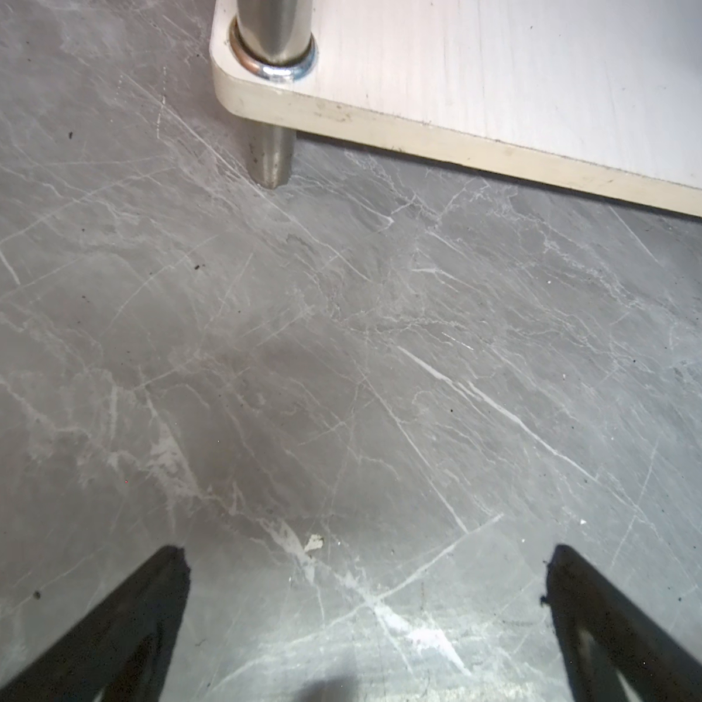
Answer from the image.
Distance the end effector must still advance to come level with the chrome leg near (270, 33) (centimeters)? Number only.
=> 9.7
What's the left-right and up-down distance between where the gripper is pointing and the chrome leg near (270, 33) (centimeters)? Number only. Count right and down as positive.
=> -3.2, -11.5
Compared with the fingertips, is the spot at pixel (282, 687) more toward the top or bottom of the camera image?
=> bottom
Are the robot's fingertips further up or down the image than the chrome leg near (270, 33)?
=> down
